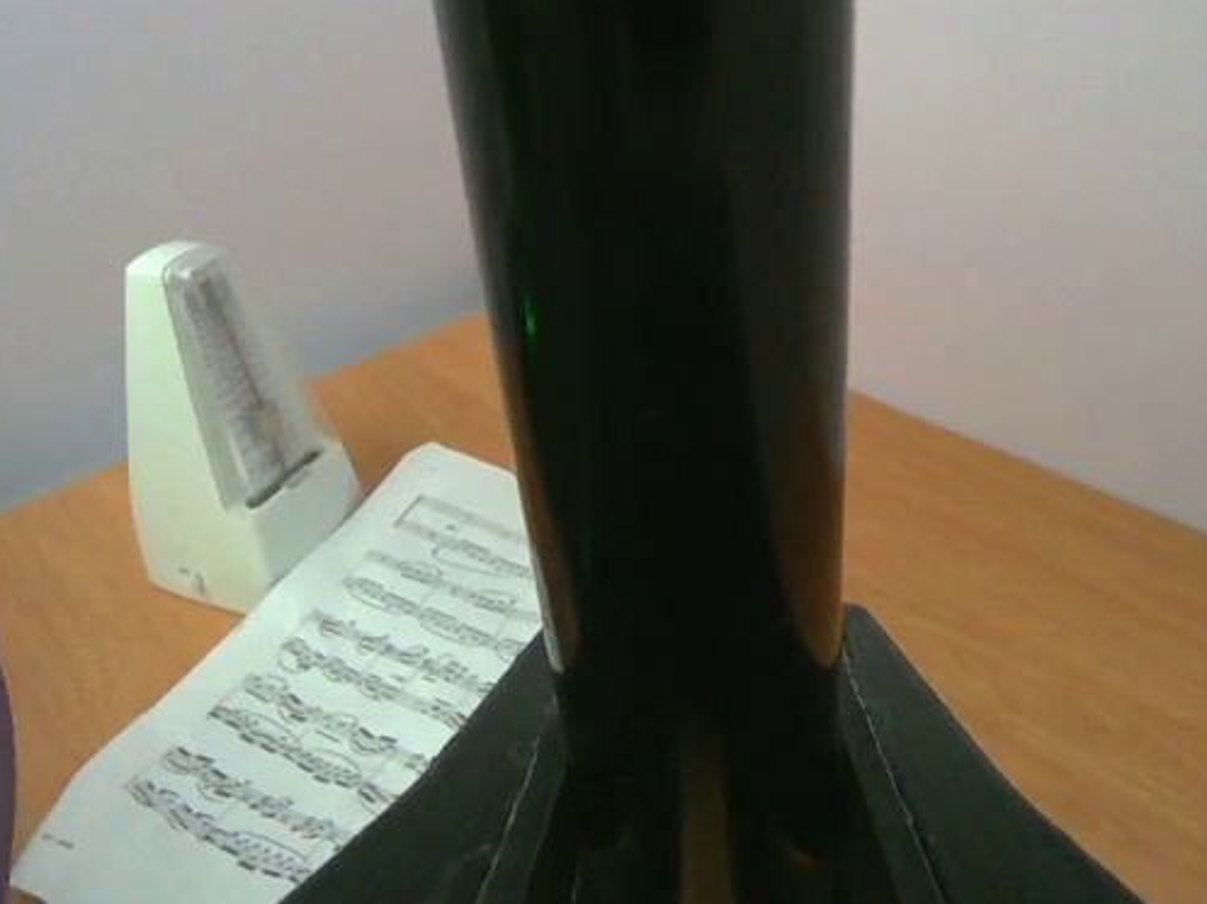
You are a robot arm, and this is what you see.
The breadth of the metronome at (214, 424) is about 0.100m.
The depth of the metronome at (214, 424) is 0.496m.
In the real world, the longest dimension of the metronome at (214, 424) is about 0.166m.
